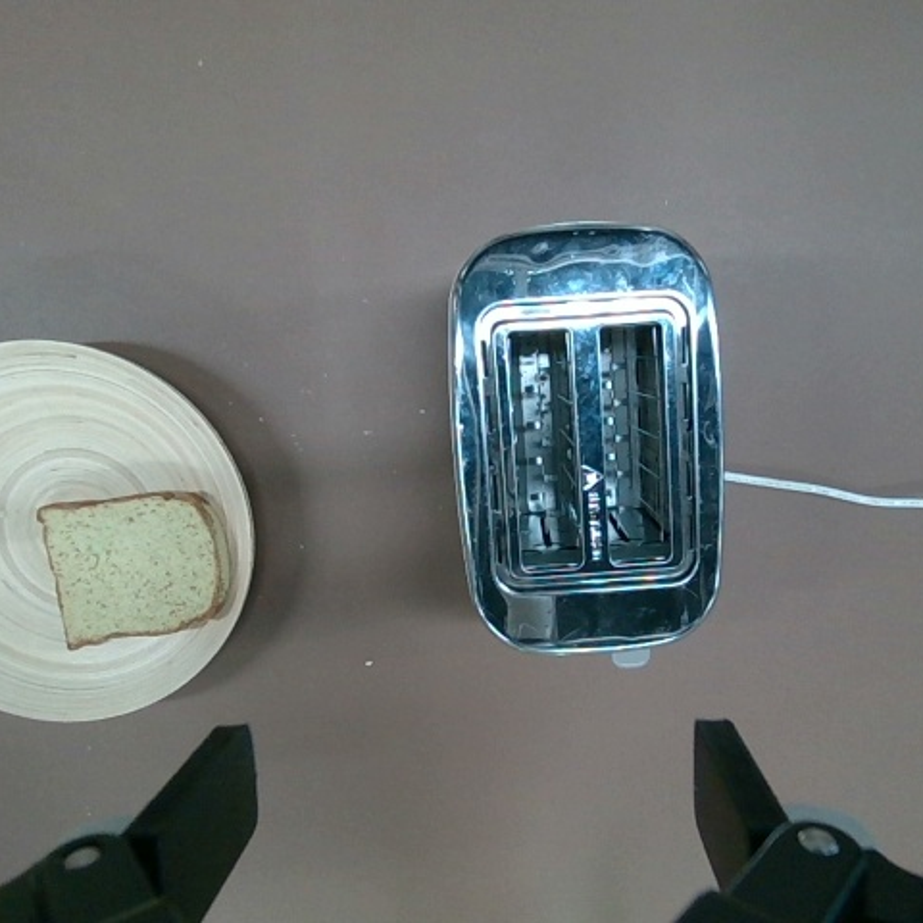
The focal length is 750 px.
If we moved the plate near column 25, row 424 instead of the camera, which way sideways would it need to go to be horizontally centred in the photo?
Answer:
right
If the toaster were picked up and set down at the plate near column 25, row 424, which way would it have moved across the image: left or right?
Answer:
left
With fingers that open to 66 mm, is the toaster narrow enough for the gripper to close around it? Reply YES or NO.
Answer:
NO.
